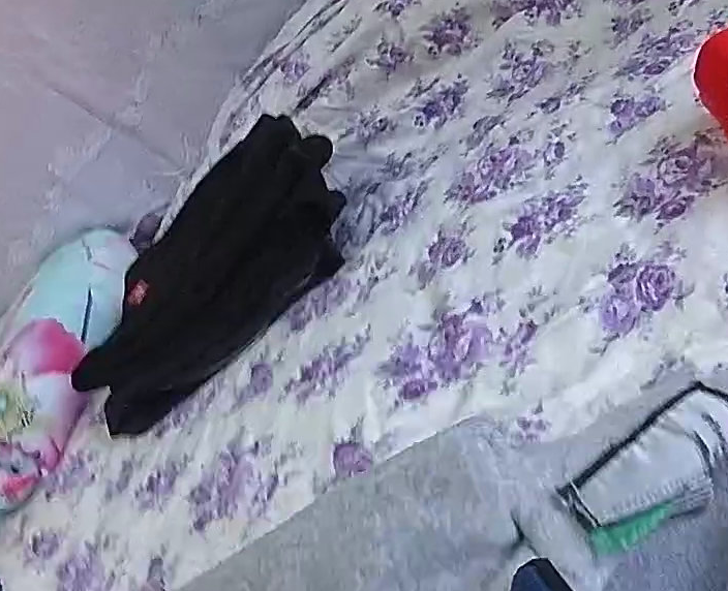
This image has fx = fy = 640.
Q: Camera-to-spot at (524, 309) range? I need it in inches.
A: About 12.4 in
Q: Does the spot at (624, 245) lie farther from the camera than the spot at (209, 329)? True or false?
A: False
Q: How far is the spot at (113, 374) from where the picture was taken? I need it in inches.
A: About 20.3 in
Q: Between the spot at (592, 540) and the spot at (709, 124), what's closest to the camera?
A: The spot at (592, 540)
Q: What's the z-distance of the spot at (684, 278) from the camera? I need it in inches.
A: About 9.8 in
